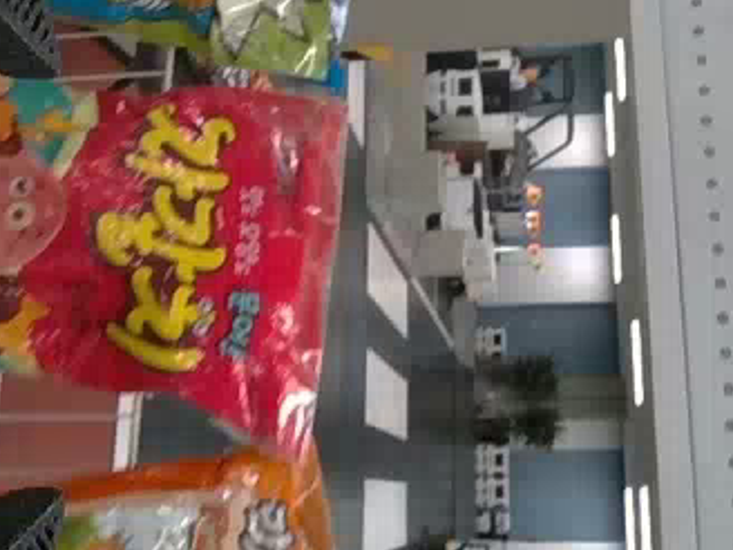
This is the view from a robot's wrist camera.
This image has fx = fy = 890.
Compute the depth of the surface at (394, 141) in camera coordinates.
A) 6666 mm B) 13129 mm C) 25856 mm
A)
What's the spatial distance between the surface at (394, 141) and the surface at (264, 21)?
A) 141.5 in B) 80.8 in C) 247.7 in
C)
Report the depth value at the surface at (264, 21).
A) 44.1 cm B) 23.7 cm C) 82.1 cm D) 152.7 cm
A)
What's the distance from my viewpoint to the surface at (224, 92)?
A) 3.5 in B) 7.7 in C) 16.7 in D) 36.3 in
C)
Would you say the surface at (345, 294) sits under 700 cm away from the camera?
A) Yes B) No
A)
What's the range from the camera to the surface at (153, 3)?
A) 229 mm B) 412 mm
B)
